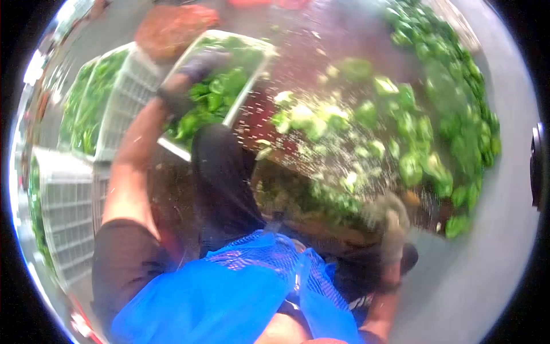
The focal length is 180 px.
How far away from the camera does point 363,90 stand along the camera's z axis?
0.47 m

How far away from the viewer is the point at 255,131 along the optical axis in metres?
0.46

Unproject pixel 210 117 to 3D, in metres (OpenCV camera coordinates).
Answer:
(-0.242, -0.179, 0.599)

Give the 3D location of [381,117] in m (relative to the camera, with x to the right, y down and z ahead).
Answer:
(0.328, -0.152, 0.468)

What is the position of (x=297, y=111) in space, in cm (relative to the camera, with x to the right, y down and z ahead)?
(5.2, -13.6, 42.4)

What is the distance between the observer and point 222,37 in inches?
21.79

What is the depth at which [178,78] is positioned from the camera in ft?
0.83

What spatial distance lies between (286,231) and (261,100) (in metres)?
0.37

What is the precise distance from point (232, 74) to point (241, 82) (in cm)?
4.7

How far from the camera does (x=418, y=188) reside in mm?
442

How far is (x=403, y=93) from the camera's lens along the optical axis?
40.9 cm

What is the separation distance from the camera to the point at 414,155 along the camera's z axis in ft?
1.41

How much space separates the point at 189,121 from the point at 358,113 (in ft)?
1.94

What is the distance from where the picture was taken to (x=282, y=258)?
0.25 m

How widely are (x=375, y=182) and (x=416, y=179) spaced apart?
15.6 centimetres

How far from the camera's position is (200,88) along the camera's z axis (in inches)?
21.13
